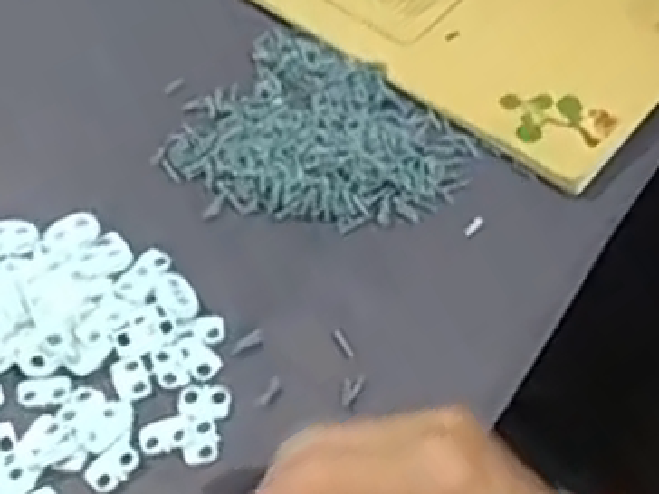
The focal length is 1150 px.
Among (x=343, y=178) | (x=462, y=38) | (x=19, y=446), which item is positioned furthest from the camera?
(x=462, y=38)

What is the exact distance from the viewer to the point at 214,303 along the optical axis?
0.453m

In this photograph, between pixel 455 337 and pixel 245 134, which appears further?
pixel 245 134

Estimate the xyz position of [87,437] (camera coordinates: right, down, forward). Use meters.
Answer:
(-0.085, 0.067, 0.414)

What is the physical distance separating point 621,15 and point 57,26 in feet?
0.890

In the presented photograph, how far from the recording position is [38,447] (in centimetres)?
41.1

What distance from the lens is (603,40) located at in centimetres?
53.1

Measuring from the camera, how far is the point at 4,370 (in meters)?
0.429

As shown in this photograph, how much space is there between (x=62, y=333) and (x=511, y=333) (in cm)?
16.8

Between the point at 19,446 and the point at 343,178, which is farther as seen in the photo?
the point at 343,178

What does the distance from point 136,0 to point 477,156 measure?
195mm

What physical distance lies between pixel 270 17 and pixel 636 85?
0.585 ft

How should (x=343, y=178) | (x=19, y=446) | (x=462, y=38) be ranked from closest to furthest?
1. (x=19, y=446)
2. (x=343, y=178)
3. (x=462, y=38)

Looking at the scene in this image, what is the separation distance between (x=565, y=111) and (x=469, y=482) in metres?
0.241

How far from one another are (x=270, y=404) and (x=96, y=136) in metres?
0.164

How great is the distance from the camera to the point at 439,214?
482 mm

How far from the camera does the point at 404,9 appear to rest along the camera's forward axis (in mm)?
556

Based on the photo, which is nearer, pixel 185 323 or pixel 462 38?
pixel 185 323

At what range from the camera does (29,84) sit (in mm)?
546

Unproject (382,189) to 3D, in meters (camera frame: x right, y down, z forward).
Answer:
(0.023, -0.024, 0.486)

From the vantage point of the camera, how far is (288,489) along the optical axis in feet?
1.090

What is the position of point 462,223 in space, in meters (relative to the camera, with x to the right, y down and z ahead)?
(0.056, -0.010, 0.479)

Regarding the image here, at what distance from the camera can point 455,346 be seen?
436mm
